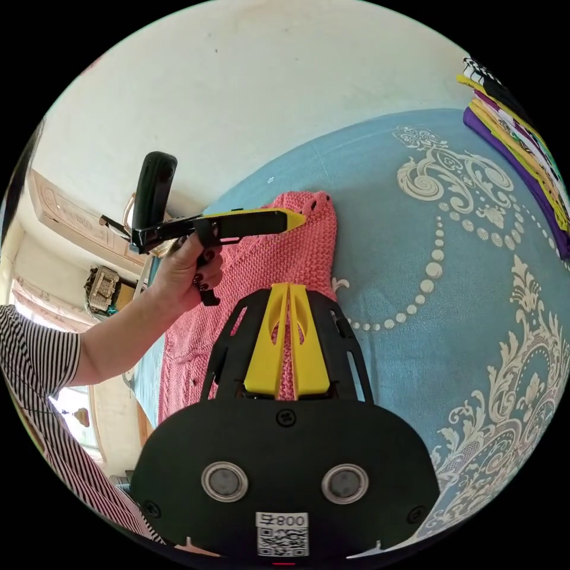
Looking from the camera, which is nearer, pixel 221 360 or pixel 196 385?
pixel 221 360

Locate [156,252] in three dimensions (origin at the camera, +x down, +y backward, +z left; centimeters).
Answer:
(-24.0, -85.5, 82.9)

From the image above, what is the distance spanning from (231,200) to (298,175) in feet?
0.909

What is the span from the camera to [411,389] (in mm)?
123

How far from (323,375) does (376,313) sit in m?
0.141

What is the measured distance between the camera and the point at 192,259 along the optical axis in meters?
0.150

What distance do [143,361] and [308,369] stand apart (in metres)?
0.947

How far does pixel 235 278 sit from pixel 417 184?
35.5cm

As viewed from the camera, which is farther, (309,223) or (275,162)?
(275,162)

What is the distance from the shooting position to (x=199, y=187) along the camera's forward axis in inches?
22.77

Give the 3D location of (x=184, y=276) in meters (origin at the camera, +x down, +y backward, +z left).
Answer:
(-0.015, -0.156, 0.107)

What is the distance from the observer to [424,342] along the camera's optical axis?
13.2cm

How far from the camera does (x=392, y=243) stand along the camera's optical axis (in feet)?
0.609

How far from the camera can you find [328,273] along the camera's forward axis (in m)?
0.204

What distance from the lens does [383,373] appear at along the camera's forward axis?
146 millimetres

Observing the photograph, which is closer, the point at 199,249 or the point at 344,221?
the point at 199,249

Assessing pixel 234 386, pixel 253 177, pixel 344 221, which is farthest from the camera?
pixel 253 177

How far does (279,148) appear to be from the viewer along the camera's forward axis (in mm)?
433

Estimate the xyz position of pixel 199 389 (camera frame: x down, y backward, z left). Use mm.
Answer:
(201, -278, 178)

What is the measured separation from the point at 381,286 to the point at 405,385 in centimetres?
11.4

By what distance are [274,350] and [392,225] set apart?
0.224 metres

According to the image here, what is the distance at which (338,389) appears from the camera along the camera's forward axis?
0.058 meters

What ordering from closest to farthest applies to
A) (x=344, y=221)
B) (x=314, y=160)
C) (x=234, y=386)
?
(x=234, y=386) < (x=344, y=221) < (x=314, y=160)
